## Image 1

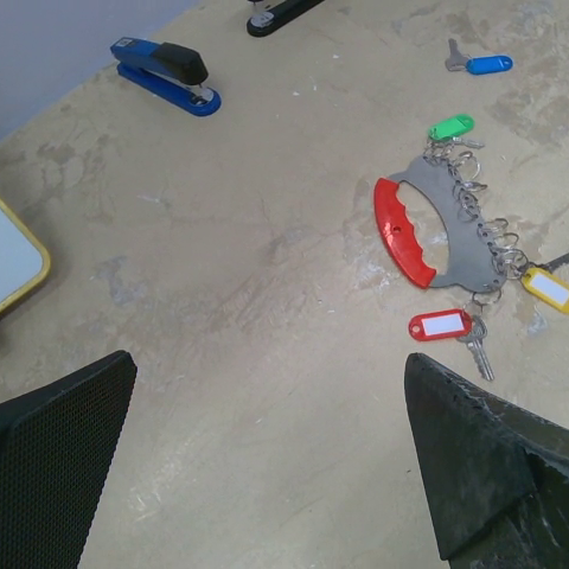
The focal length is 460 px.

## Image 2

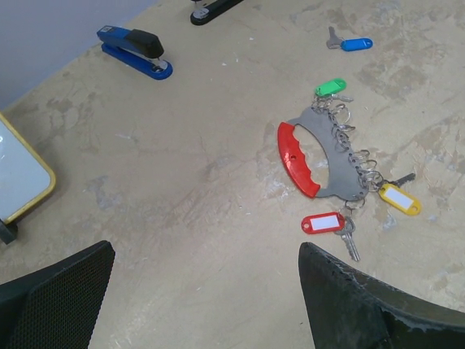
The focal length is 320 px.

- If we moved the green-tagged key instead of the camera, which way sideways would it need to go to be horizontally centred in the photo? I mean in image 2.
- Left.
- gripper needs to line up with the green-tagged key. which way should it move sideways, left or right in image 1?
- Right.
